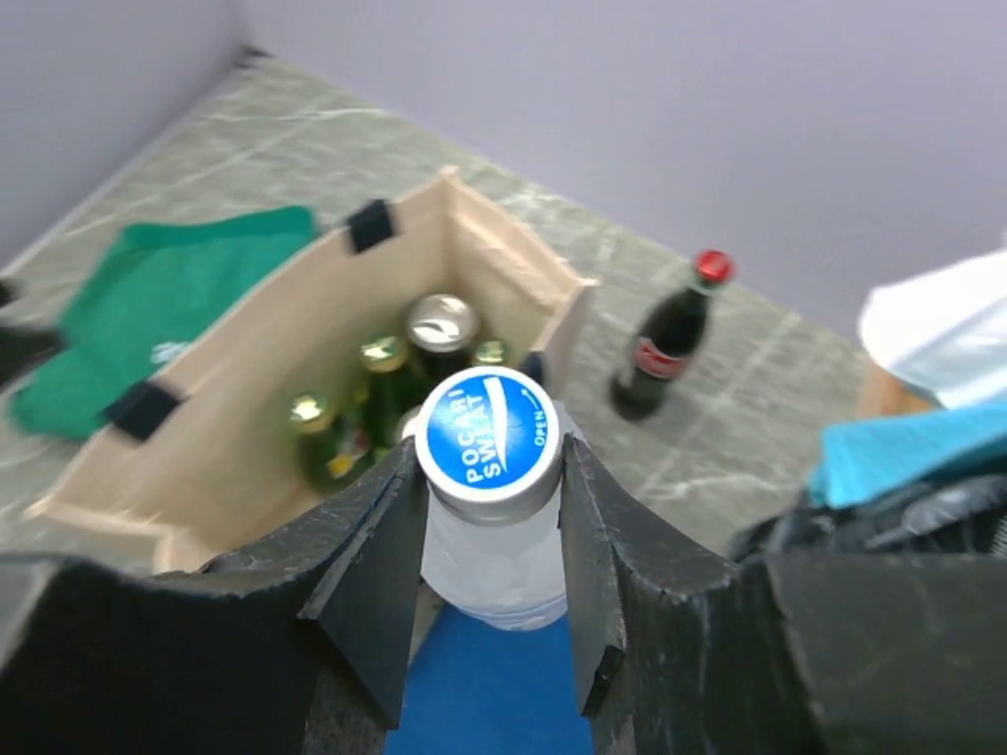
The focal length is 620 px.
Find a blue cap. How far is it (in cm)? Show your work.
Location: (488, 436)
Edges: (487, 367), (487, 522)
Size in the image = 522 - 367 = 155 px
Physical size ≈ 3.2 cm
Distance = focal length · physical size / size in the image = 620 · 3.2 / 155 = 12.8 cm
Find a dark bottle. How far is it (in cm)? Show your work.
Location: (666, 342)
Edges: (646, 317), (696, 350)
Size in the image = √((696 - 646)² + (350 - 317)²) = 60 px
Physical size ≈ 5.0 cm
Distance = focal length · physical size / size in the image = 620 · 5.0 / 60 = 51.7 cm
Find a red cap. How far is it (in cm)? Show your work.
Location: (715, 266)
Edges: (698, 258), (732, 275)
Size in the image = √((732 - 698)² + (275 - 258)²) = 38 px
Physical size ≈ 2.7 cm
Distance = focal length · physical size / size in the image = 620 · 2.7 / 38 = 44.1 cm
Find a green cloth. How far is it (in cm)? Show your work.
Location: (165, 282)
Edges: (13, 416), (238, 217)
Size in the image = √((238 - 13)² + (416 - 217)²) = 300 px
Physical size ≈ 28.5 cm
Distance = focal length · physical size / size in the image = 620 · 28.5 / 300 = 58.9 cm
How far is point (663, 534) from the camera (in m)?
0.09
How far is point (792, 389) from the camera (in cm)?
69.1
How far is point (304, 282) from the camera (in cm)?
42.6
